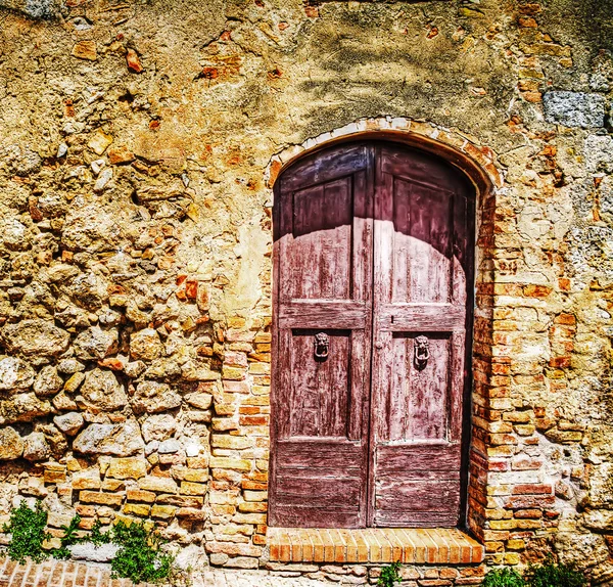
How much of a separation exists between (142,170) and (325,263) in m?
1.28

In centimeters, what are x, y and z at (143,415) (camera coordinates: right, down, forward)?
(-100, 75, 308)

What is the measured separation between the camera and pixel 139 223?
3.06m

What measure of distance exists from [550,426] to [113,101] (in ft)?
11.1

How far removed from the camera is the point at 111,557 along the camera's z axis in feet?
9.80

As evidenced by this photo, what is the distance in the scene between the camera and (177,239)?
3.05 metres

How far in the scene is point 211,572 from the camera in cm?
304

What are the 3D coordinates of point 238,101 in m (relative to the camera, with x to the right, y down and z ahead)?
(-0.41, -1.17, 3.05)

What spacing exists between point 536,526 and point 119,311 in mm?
2914

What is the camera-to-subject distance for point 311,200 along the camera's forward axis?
3.26m

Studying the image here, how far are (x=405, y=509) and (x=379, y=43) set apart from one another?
2.99 metres

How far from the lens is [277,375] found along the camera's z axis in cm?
326

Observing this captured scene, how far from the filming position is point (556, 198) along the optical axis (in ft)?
10.3

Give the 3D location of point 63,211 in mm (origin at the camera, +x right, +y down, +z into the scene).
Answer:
(-1490, -505, 3072)

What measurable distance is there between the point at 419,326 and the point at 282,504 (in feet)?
4.81

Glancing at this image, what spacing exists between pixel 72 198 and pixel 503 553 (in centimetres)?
345

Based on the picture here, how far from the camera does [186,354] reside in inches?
120

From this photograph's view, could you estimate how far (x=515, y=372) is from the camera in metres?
3.12
